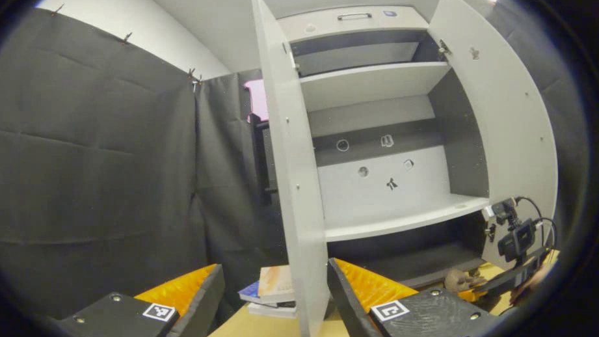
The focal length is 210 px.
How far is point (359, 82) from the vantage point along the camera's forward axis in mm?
570

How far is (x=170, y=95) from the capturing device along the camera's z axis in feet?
3.29

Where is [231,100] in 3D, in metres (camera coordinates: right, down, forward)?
(-0.385, -0.449, 1.099)

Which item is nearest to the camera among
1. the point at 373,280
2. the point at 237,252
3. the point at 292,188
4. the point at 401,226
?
the point at 373,280

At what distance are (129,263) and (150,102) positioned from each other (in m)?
0.92

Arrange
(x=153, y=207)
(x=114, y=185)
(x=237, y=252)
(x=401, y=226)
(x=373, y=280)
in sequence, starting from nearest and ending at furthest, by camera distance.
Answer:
(x=373, y=280) < (x=401, y=226) < (x=114, y=185) < (x=153, y=207) < (x=237, y=252)

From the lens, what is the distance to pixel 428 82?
1.823 ft

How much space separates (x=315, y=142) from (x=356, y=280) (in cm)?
68.4

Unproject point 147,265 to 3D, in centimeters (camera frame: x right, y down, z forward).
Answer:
(-64.0, 50.2, 63.8)

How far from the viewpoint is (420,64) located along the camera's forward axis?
0.47m

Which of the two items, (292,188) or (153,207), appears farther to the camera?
(153,207)

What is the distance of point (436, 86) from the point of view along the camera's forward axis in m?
0.58

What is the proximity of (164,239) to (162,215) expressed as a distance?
0.14 meters

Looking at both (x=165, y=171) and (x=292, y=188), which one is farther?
(x=165, y=171)

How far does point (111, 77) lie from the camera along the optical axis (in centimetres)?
58.8

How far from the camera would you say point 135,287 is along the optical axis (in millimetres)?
527

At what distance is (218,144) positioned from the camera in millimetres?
1069

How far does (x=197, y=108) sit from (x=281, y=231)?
0.96 meters

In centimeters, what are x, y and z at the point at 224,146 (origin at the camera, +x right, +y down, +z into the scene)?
(-40.6, -13.3, 106.4)

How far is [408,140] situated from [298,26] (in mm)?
595

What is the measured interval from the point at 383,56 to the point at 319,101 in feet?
1.11

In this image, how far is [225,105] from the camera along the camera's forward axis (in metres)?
1.10

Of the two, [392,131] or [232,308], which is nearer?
[392,131]
